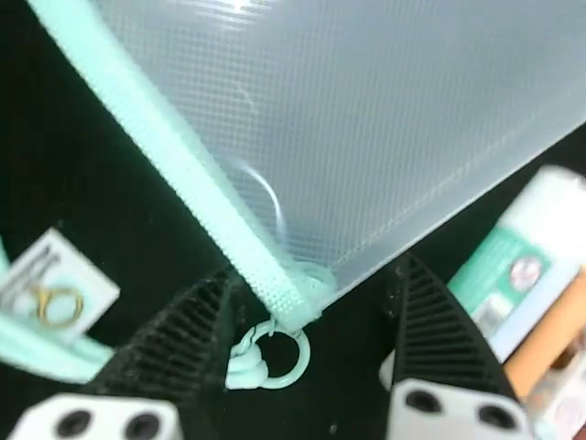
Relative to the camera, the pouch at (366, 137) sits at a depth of 0.140 m.
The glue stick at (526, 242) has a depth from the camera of 0.133 m.
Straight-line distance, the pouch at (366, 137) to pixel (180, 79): 0.064 m.
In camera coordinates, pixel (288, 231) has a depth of 0.145 m.
